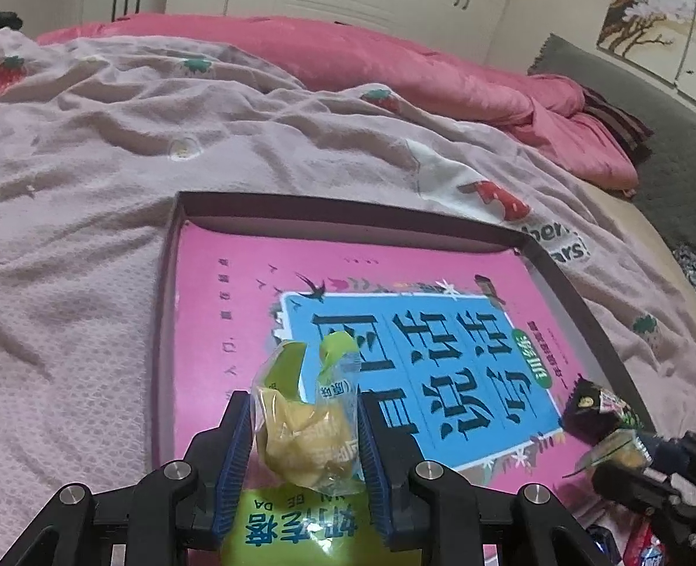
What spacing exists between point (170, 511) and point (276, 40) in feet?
2.13

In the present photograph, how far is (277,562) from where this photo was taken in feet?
0.28

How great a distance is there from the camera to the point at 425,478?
0.07 m

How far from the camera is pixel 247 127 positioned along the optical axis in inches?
12.30

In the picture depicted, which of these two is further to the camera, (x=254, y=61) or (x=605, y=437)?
(x=254, y=61)

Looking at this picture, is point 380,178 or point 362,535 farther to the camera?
point 380,178

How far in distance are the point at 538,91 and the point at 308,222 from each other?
1.43m

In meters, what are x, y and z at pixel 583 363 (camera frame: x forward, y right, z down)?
(0.241, 0.192, 0.059)

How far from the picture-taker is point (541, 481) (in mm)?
157

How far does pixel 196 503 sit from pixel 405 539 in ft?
0.15

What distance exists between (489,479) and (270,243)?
0.18 m

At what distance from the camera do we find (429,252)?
0.27 meters

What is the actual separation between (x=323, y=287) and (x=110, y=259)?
4.94 inches

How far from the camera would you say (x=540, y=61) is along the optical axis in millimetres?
1649

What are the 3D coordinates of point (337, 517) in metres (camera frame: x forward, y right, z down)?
(0.095, -0.001, 0.073)

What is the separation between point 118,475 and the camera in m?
0.10

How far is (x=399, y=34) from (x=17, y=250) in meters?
2.76

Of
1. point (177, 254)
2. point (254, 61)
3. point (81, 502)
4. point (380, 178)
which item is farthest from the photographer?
point (254, 61)

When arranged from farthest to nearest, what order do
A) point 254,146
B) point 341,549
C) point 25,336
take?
point 254,146 → point 25,336 → point 341,549

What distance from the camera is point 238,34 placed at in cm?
47.7

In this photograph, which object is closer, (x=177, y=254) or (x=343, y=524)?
(x=343, y=524)

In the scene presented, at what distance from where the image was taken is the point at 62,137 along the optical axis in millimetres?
212

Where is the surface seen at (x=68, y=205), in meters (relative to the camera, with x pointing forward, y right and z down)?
(0.178, -0.178, -0.055)
